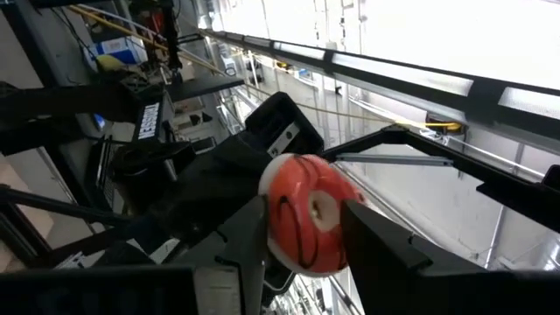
What depth would a depth sensor at the camera report for pixel <262, 112>?
=> 0.22 m
What's nearer the camera in this picture, pixel <369, 271> or pixel <411, 185>?
=> pixel <369, 271>
depth of pixel <322, 92>
=> 3.50 m
Tell me the distance between the camera and pixel <353, 20>.
=> 2.60 m
Taking depth into account, what's the distance between pixel <353, 20> and pixel <411, 185>?
=> 1.64 m
How far is pixel <497, 154> from where the picture was taken?
=> 1.92 m
